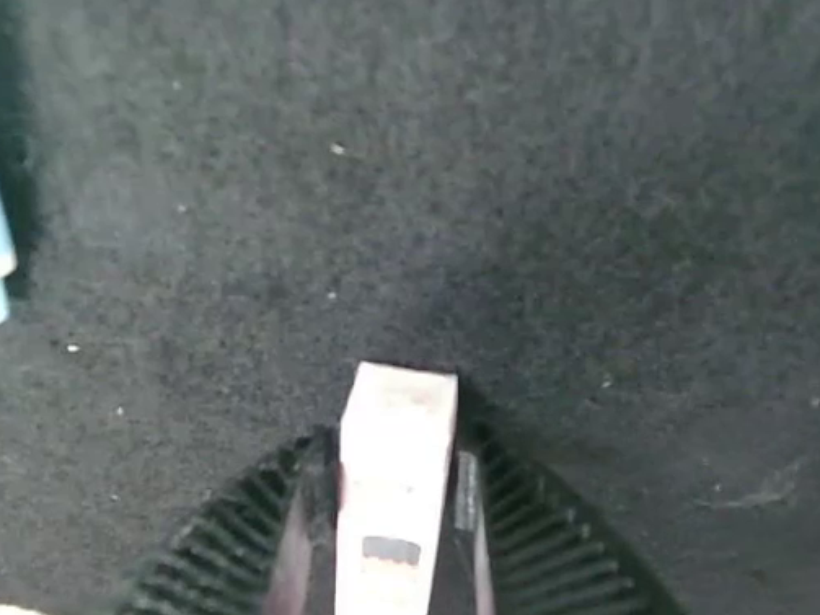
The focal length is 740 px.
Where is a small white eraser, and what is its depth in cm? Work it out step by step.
Position in the image: (392, 524)
Endpoints: (340, 509), (440, 521)
Apparent size = √((440 - 340)² + (521 - 509)²) = 101 px
Physical size ≈ 1.7 cm
Distance = focal length · physical size / apparent size = 740 · 1.7 / 101 = 12.5 cm
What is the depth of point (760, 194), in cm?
9.2
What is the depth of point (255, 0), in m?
0.090
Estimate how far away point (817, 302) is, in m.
0.099
